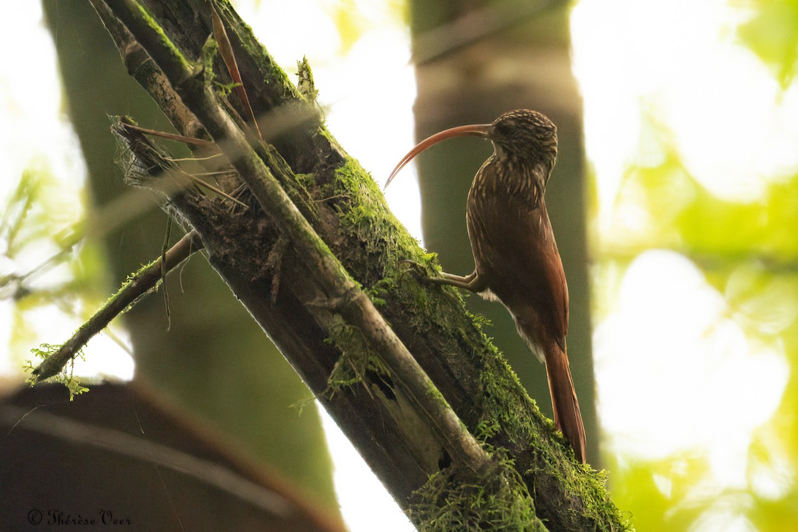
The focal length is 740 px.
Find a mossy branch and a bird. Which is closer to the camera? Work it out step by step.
Mossy branch: at (116, 306), depth ≈ 32.7 cm
Bird: at (519, 246), depth ≈ 41.9 cm
Depths: 32.7 < 41.9
Closer to the camera: mossy branch
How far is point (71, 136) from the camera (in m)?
0.375
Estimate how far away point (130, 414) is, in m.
0.367
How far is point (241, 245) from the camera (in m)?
0.319
